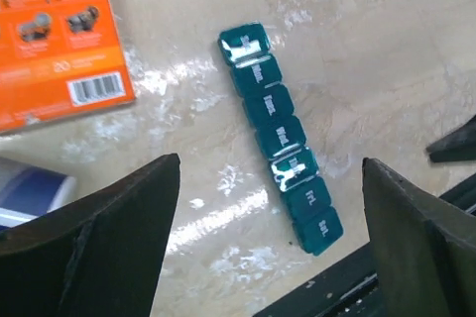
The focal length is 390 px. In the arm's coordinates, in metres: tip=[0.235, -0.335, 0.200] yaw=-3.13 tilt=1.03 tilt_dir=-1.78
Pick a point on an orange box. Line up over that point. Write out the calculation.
Orange box: at (42, 0)
Where the gripper would land: (201, 162)
Gap right in the image ≈ -0.120 m
Gap up in the image ≈ 0.112 m
Image right, in the arm's axes = (cos(yaw), sin(yaw)) = (cos(-3.13), sin(-3.13)) = (-1.000, -0.012)
Image up, in the arm's axes = (-sin(yaw), cos(yaw)) = (0.012, -1.000)
Move = gap right × image right + gap up × image up = -0.120 × (-1.000, -0.012) + 0.112 × (0.012, -1.000) = (0.121, -0.111) m
New position = tip + move = (0.235, -0.335) + (0.121, -0.111) = (0.356, -0.446) m
Distance to move = √(0.121² + (-0.111)²) = 0.164 m
Already lined up (within 0.02 m)? 0.164 ≥ 0.02, so no
